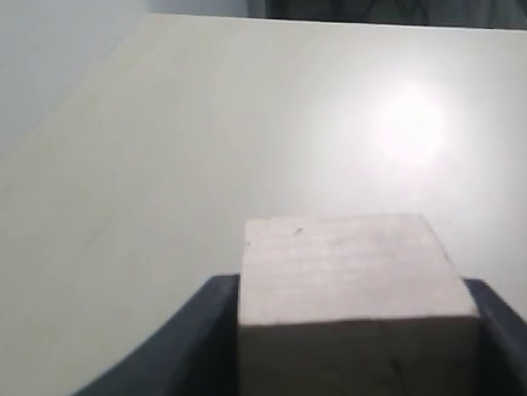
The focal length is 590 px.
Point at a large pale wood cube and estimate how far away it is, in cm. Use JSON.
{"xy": [358, 316], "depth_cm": 9.6}
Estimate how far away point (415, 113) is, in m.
0.658
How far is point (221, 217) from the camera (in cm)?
51.0
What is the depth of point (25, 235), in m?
0.492
